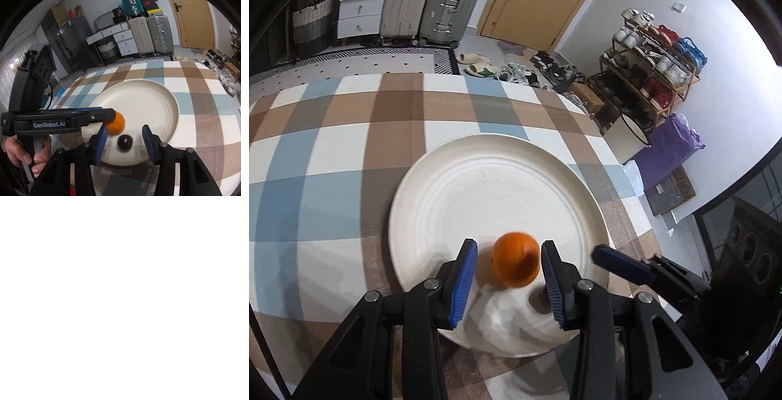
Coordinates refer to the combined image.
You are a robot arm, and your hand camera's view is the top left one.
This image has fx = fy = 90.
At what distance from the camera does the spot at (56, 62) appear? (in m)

The spot at (56, 62) sits about 2.152 m away.

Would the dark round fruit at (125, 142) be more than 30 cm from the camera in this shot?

No

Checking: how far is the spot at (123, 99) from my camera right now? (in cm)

The camera is 22.3 cm from the spot at (123, 99).

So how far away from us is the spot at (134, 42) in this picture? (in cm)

Looks like 133.2 cm.

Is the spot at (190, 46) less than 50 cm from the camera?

No

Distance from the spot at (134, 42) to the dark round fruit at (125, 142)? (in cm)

Roughly 166.1 cm.

